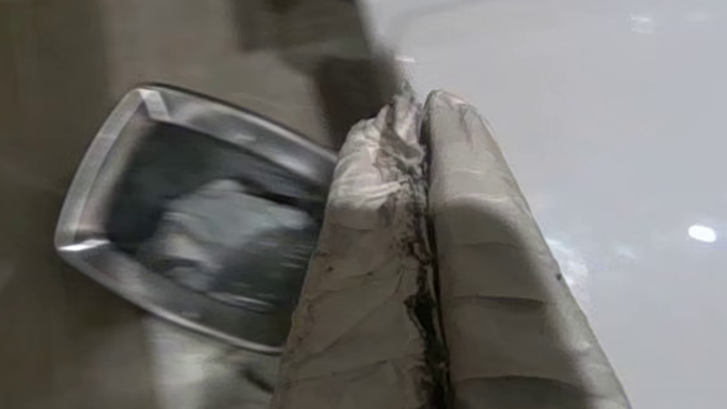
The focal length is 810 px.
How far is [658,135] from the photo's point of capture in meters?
0.494

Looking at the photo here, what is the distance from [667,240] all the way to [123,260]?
41.4 centimetres

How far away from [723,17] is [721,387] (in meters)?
0.228

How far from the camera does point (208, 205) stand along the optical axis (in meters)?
0.778

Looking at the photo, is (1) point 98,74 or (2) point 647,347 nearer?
(2) point 647,347

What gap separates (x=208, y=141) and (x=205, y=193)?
94 mm

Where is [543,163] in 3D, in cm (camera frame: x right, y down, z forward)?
(11.1, -2.5, 49.6)

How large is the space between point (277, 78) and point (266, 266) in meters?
0.373

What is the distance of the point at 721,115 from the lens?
1.614 feet

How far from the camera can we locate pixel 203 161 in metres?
0.728

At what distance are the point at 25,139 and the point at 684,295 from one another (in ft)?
1.699

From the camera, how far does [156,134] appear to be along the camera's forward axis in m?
0.681

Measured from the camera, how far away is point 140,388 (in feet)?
2.808

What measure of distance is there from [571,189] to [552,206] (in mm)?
17

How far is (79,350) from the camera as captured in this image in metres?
0.702

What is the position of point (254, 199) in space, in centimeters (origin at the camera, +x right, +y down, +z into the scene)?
(-10.5, -0.5, 77.1)

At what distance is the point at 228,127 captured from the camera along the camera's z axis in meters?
0.668

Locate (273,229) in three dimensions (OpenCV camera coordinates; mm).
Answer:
(-81, 22, 733)

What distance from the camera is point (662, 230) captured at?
480mm
